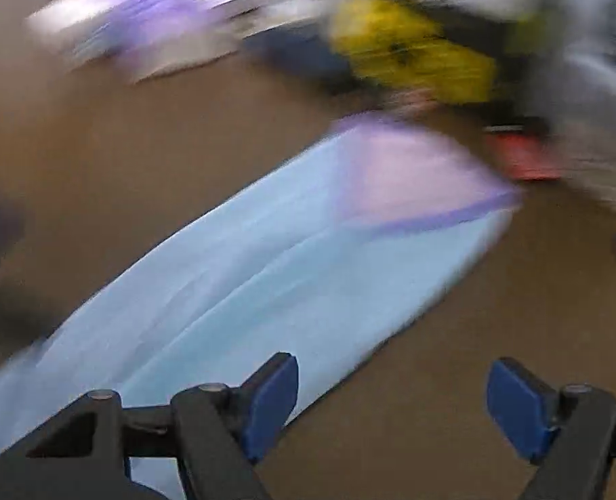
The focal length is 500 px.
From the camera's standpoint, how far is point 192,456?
0.076 metres

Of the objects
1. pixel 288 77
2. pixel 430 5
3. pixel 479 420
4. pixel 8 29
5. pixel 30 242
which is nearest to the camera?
pixel 479 420

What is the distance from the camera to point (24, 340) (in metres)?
0.268

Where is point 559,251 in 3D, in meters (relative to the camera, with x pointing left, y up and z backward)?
(-0.181, -0.001, -0.342)

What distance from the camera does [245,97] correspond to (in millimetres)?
463

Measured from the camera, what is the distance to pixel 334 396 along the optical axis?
25.8cm

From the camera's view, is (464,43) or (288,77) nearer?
(464,43)

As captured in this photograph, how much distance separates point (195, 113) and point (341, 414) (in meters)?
0.300

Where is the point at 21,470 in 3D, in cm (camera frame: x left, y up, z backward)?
(4.6, -3.3, -6.6)

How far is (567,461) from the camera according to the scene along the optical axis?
0.220 feet

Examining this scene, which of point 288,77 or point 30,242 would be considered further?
point 288,77

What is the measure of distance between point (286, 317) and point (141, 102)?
27.7cm

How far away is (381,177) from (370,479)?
229 millimetres

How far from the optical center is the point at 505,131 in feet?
1.470

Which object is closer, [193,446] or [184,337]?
[193,446]

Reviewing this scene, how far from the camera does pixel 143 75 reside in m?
0.484

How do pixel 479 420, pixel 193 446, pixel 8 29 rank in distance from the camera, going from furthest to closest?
pixel 8 29
pixel 479 420
pixel 193 446

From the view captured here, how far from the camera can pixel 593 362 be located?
27.3cm

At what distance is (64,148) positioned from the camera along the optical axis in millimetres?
399

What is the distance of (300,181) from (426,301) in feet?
0.438

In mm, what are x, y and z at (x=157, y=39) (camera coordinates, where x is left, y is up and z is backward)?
(155, 204, -466)

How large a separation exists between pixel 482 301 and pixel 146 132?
11.82 inches

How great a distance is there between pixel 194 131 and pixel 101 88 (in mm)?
138
